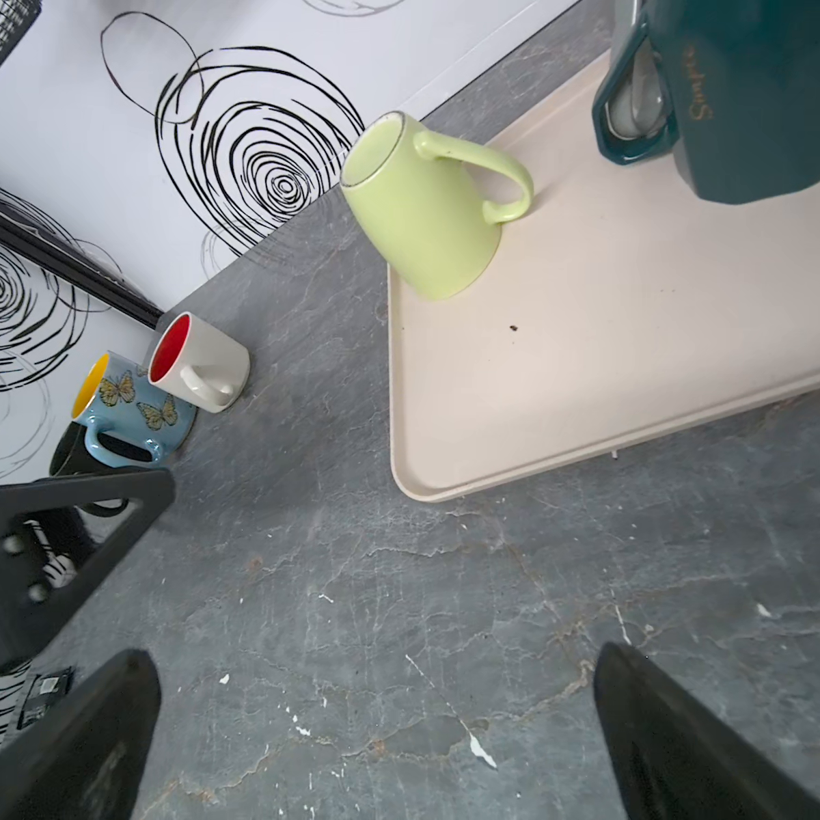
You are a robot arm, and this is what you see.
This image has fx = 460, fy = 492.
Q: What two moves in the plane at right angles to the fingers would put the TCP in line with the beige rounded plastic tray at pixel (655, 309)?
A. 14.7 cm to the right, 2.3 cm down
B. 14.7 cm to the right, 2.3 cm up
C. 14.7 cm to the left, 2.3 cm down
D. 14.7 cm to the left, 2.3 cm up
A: B. 14.7 cm to the right, 2.3 cm up
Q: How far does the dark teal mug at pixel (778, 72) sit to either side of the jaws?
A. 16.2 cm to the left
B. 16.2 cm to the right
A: B. 16.2 cm to the right
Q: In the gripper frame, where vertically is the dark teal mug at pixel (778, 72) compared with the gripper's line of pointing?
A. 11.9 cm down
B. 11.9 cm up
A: B. 11.9 cm up
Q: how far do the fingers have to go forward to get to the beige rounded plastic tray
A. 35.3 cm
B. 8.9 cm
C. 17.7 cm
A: C. 17.7 cm
